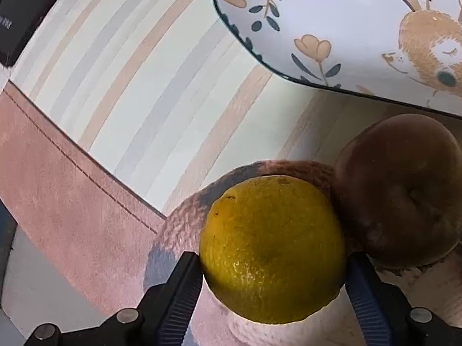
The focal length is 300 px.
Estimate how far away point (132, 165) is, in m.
0.168
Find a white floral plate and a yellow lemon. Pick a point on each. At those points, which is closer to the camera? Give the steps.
White floral plate: pixel (357, 2), depth ≈ 15.9 cm
Yellow lemon: pixel (271, 242), depth ≈ 9.8 cm
Compare the depths: 9.8 < 15.9
Closer to the camera: yellow lemon
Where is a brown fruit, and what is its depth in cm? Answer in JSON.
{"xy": [401, 184], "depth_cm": 10.1}
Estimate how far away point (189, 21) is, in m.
0.174
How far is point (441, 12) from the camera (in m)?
0.154
